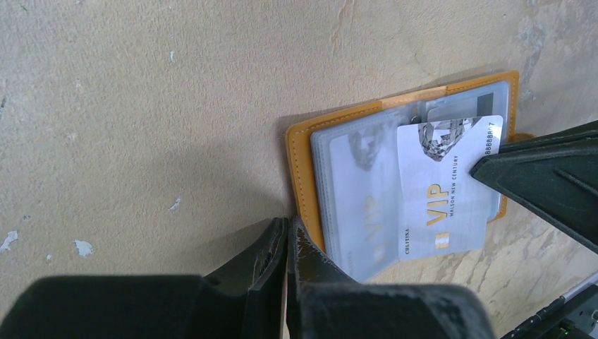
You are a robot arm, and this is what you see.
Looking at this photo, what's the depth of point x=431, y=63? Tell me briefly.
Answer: From the lens, point x=431, y=63 is about 168 millimeters away.
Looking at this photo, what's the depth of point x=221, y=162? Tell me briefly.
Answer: From the lens, point x=221, y=162 is about 131 millimeters away.
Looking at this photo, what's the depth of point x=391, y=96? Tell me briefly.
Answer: From the lens, point x=391, y=96 is about 162 millimeters away.
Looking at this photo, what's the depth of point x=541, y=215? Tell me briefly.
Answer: From the lens, point x=541, y=215 is about 157 millimeters away.
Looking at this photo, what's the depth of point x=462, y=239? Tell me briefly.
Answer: From the lens, point x=462, y=239 is about 185 millimeters away.
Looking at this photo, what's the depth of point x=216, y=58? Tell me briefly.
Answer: From the lens, point x=216, y=58 is about 119 millimeters away.
